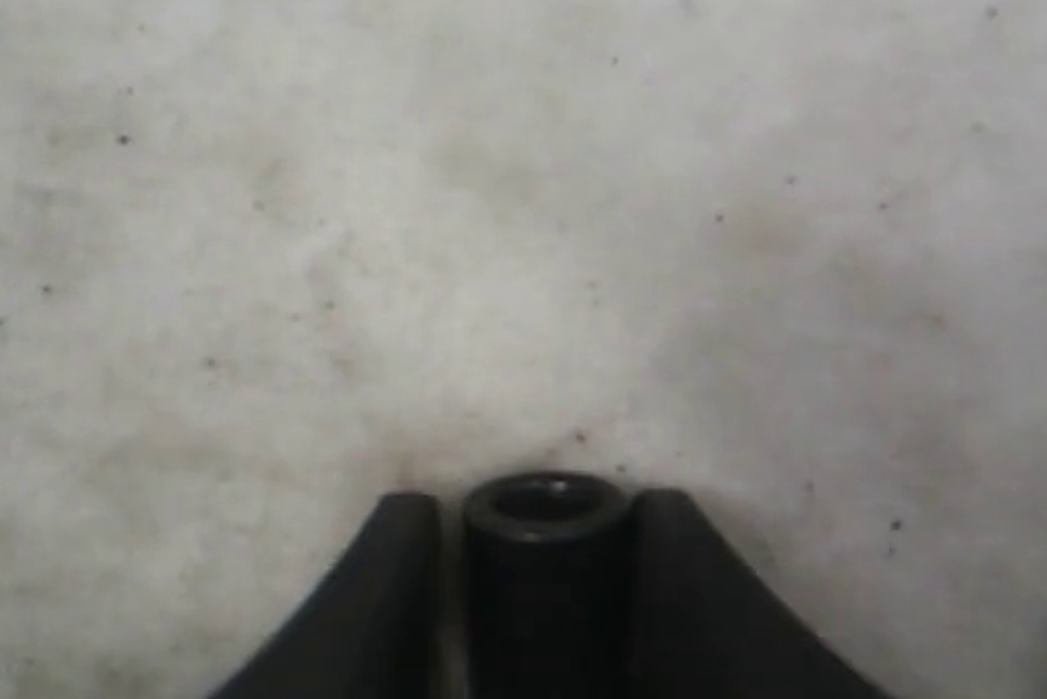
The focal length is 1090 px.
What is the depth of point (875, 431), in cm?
12.2
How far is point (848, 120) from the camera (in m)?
0.118
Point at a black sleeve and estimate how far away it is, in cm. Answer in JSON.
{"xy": [546, 675], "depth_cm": 10.9}
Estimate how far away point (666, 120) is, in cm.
11.9
